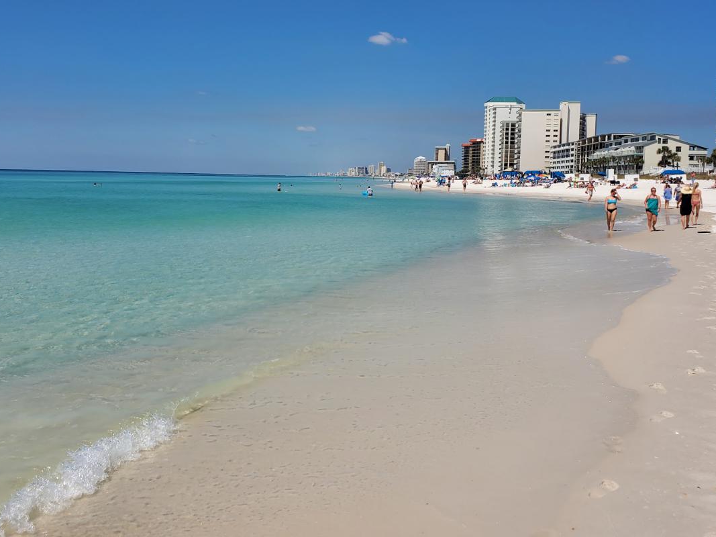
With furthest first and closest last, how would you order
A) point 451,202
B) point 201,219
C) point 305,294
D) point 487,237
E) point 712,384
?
point 451,202 > point 201,219 > point 487,237 > point 305,294 > point 712,384

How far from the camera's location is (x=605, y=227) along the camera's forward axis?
1042 inches

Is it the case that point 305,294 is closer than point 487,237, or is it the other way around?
point 305,294

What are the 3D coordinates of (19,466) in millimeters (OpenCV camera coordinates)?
(-2500, 1458, 4376)

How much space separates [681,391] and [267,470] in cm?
381

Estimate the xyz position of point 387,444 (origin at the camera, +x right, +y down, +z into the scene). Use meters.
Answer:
(0.23, 1.35, 4.58)

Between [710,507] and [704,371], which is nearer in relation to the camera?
[710,507]

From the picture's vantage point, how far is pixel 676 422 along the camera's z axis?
4.77 metres

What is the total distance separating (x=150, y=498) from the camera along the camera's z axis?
3861 millimetres

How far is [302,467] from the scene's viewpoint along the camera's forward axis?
424 cm

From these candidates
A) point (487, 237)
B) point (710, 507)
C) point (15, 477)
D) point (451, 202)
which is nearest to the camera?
point (710, 507)

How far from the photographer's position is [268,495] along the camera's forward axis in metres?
3.86

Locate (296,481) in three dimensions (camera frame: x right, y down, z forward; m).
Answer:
(-0.42, 1.44, 4.03)

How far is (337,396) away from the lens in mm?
5670

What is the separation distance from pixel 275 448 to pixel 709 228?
22.5 meters

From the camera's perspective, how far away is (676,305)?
8.93 meters

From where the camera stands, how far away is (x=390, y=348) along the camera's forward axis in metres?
7.36

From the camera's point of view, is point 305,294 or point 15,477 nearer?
point 15,477

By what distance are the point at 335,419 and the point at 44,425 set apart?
2528 millimetres

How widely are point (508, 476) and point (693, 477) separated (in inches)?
46.1

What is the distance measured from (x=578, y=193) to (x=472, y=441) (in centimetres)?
7624

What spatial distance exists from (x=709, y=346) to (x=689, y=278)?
16.9 ft

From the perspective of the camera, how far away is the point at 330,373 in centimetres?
640
